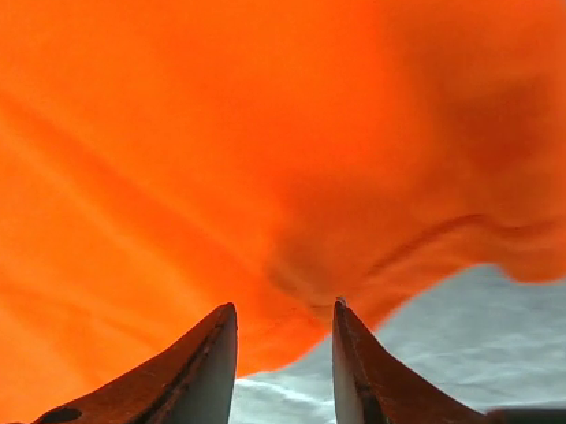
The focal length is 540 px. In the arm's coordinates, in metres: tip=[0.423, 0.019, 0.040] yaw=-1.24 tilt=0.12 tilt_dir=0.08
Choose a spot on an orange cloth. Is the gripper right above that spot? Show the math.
Orange cloth: pixel (125, 129)
Where the gripper would land: (283, 257)
Error right in the image ≈ -0.038 m
Error up in the image ≈ 0.046 m
Image right, in the arm's axes = (cos(yaw), sin(yaw)) = (cos(-1.24), sin(-1.24)) = (0.325, -0.946)
Image up, in the arm's axes = (-sin(yaw), cos(yaw)) = (0.946, 0.325)
Move = error right × image right + error up × image up = -0.038 × (0.325, -0.946) + 0.046 × (0.946, 0.325) = (0.031, 0.051) m
New position = tip + move = (0.423, 0.019) + (0.031, 0.051) = (0.454, 0.070) m
Distance to move = √(0.031² + 0.051²) = 0.060 m
Lined up (within 0.02 m)? 0.060 ≥ 0.02, so no
